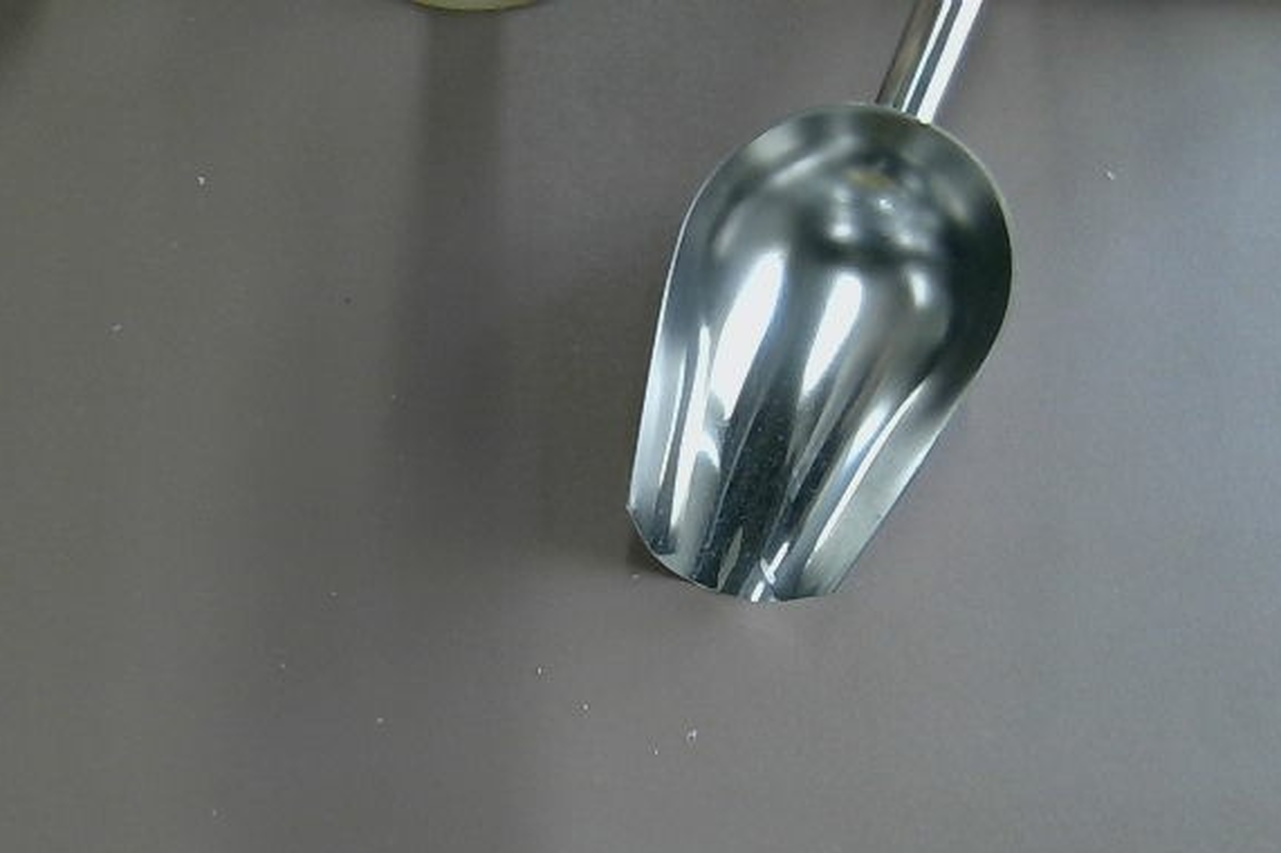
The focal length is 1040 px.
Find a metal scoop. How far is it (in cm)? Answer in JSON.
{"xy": [837, 286], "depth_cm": 31.3}
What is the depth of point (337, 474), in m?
0.342
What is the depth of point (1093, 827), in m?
0.327
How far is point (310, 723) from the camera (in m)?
0.338
